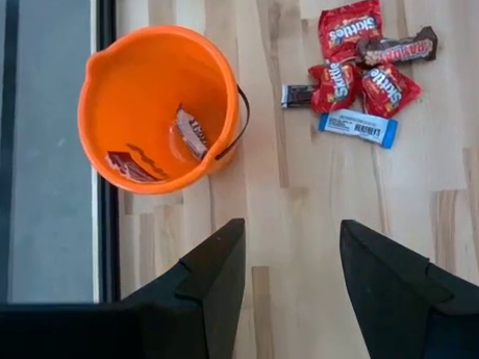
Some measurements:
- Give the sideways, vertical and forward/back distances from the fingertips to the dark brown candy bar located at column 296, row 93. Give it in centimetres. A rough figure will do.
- Right: 3 centimetres / up: 1 centimetre / forward: 34 centimetres.
